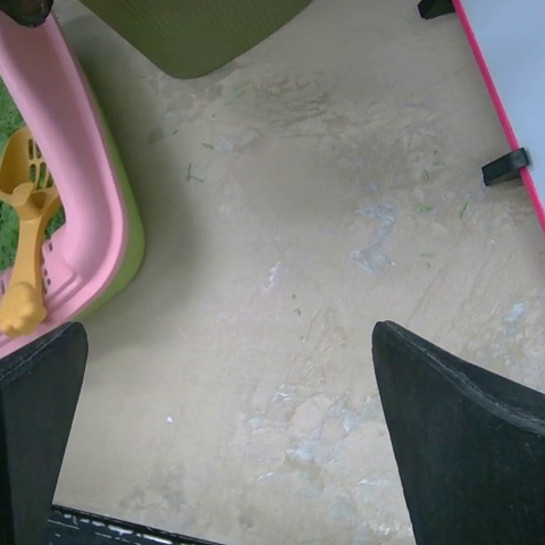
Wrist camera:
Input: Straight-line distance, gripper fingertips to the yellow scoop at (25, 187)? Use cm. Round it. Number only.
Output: 36
